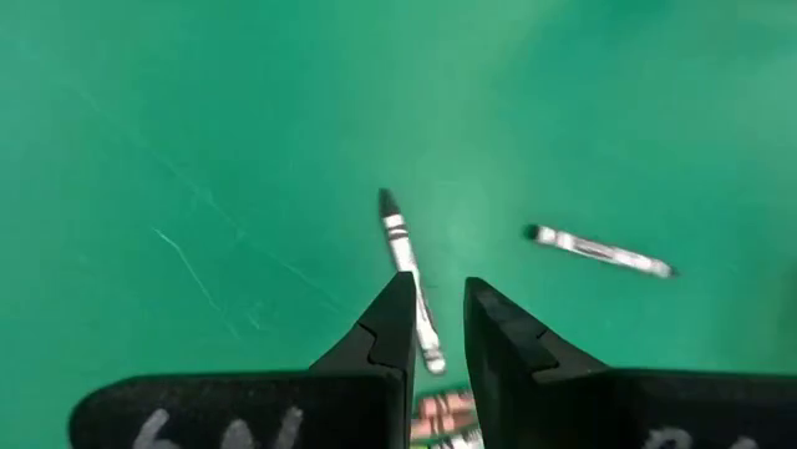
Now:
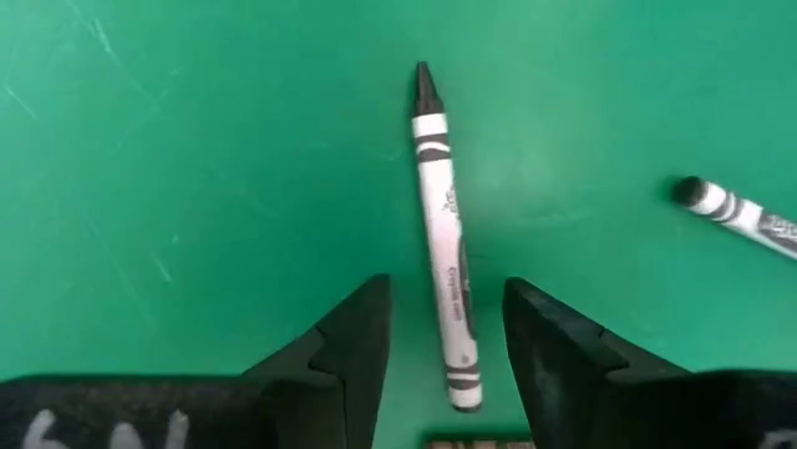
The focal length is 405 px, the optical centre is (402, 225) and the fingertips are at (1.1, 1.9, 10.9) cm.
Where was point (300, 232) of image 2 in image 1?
[329, 287]
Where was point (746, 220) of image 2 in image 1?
[567, 243]
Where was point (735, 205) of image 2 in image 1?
[558, 236]
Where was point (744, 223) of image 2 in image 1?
[566, 245]
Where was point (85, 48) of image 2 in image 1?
[201, 207]
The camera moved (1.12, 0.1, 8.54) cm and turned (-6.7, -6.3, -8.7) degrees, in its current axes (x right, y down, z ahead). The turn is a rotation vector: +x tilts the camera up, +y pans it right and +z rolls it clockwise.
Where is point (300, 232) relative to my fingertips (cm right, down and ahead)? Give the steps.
Same point in image 1: (329, 287)
Lens distortion: small
Corrected for the turn = (329, 287) rotated by (6.7, 6.3, 8.7) degrees = (370, 231)
Disparity in x = 370 - 300 = 70 px
Pixels from centre = 370 - 402 = -32 px
Depth = (focal length · move right - pixels from centre · move ahead) / disparity = (405 · 1.12 - (-32) · 8.54) / 70 = (453.6 - (-273.28)) / 70 = 726.88 / 70 = 10.4 cm
Right of the camera = (x - centre x) · depth / focal length = (300 - 402) · 10.4 / 405 = -2.6 cm
Down from the camera = (y - centre y) · depth / focal length = (232 - 225) · 10.4 / 405 = 0.2 cm
Offset = (right, down, depth) - fingertips = (-2.6, 0.2, 10.4) - (1.1, 1.9, 10.9) = (-3.7, -1.7, -0.5) cm
If I closed now, would that point be between the fingertips? maybe
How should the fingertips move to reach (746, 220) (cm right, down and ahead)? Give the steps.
Same point in image 1: (567, 243)
Lens distortion: small
Corrected for the turn = (567, 243) rotated by (6.7, 6.3, 8.7) degrees = (620, 225)
Disparity in x = 620 - 746 = -126 px
Pixels from centre = 620 - 402 = 218 px
Depth = (focal length · move right - pixels from centre · move ahead) / disparity = (405 · 1.12 - 218 · 8.54) / (-126) = (453.6 - 1861.72) / (-126) = -1408.12 / (-126) = 11.2 cm
Right of the camera ≈ 9.7 cm
Down from the camera ≈ -0.2 cm
Offset = (right, down, depth) - fingertips = (9.7, -0.2, 11.2) - (1.1, 1.9, 10.9) = (8.6, -2.1, 0.3) cm
If I closed now, would that point be between the fingertips? no
